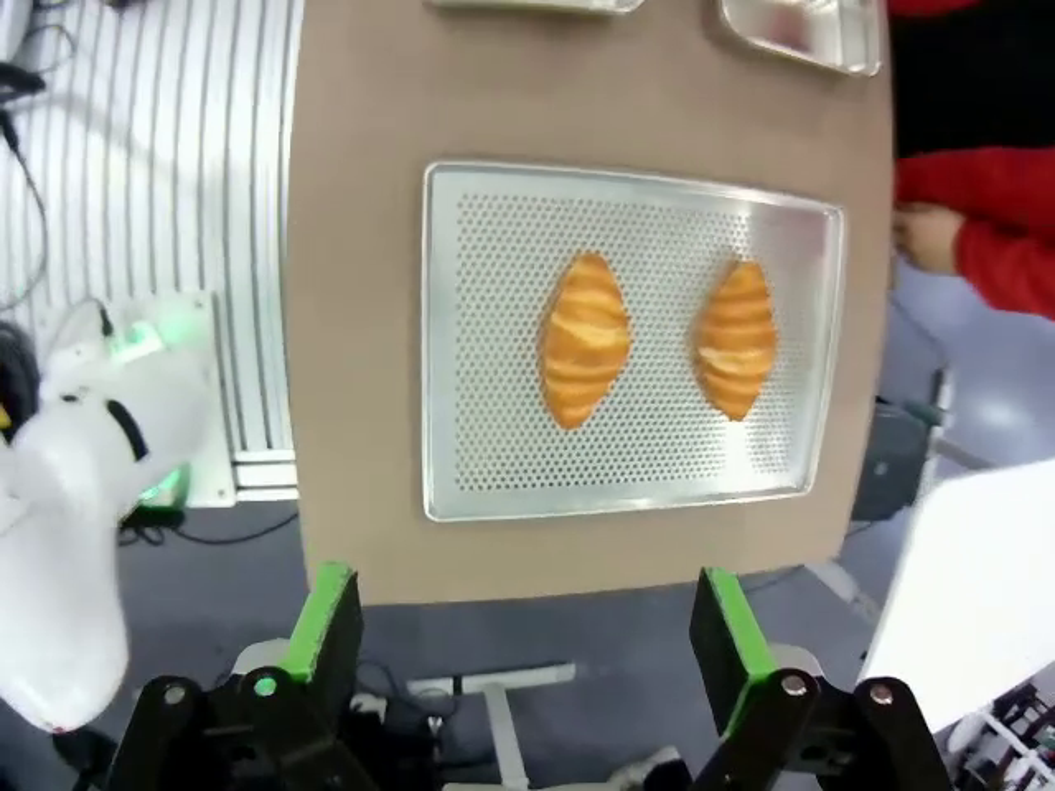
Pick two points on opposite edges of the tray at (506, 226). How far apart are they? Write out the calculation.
Physical size ≈ 30.7 cm
Edge pixels: (633, 175), (633, 508)
Size in the image = 508 − 175 = 333 px
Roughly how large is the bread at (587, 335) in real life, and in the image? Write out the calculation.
Physical size ≈ 12.9 cm
Edge pixels: (555, 420), (611, 273)
Size in the image = √((611 − 555)² + (420 − 273)²) = 157 px
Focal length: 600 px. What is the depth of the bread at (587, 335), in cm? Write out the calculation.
Distance from the camera = focal length × physical size / size in the image = 600 × 12.9 / 157 = 49.3 cm
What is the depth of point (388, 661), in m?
1.59
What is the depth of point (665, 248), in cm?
50.6
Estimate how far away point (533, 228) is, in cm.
47.8
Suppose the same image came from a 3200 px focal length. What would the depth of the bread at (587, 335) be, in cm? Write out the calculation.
Distance from the camera = focal length × physical size / size in the image = 3200 × 12.9 / 157 = 262.9 cm
